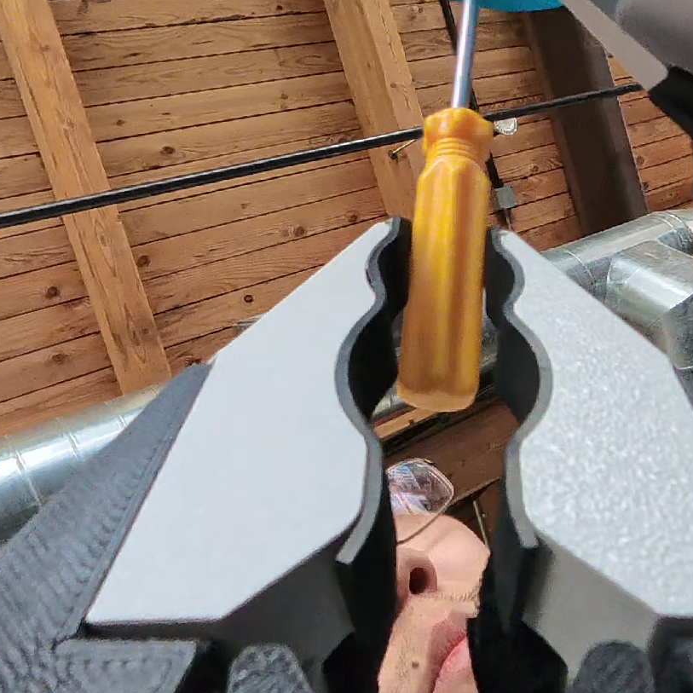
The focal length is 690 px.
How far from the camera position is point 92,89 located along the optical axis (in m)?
2.566

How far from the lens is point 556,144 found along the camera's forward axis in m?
3.345

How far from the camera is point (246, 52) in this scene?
276.5cm

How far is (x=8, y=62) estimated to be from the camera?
247.5cm

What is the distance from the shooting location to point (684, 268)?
2446 millimetres

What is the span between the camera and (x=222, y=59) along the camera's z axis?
8.965 ft
